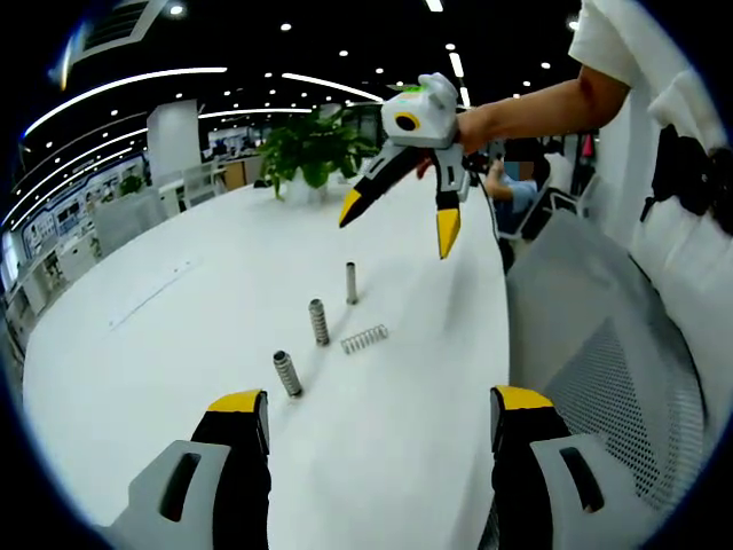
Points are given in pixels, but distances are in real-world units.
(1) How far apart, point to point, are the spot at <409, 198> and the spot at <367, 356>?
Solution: Somewhere around 656 millimeters.
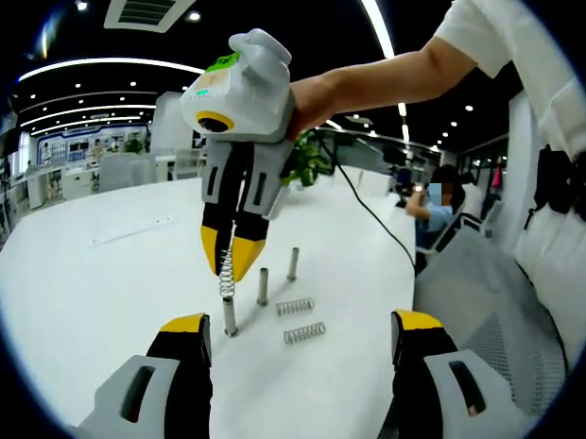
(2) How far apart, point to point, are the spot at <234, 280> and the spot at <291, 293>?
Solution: Somewhere around 149 millimeters.
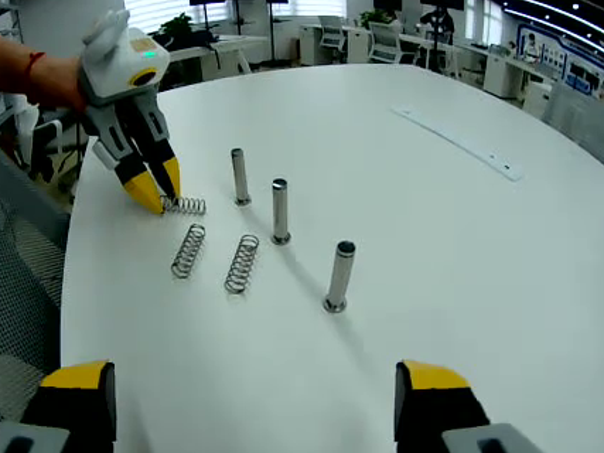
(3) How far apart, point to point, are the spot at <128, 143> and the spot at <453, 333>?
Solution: Somewhere around 332 millimeters.
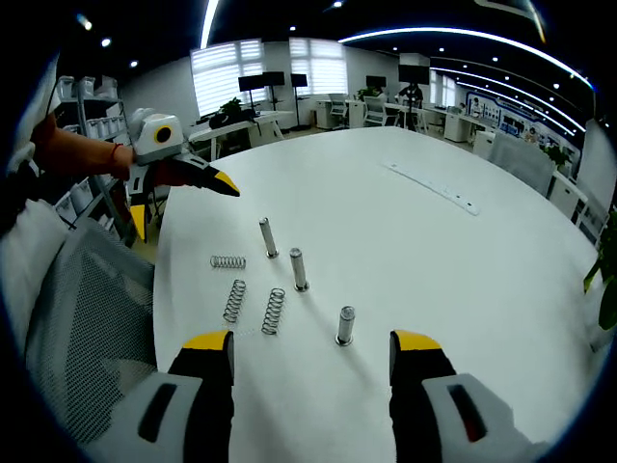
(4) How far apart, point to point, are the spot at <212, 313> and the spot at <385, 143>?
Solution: Somewhere around 794 millimeters.
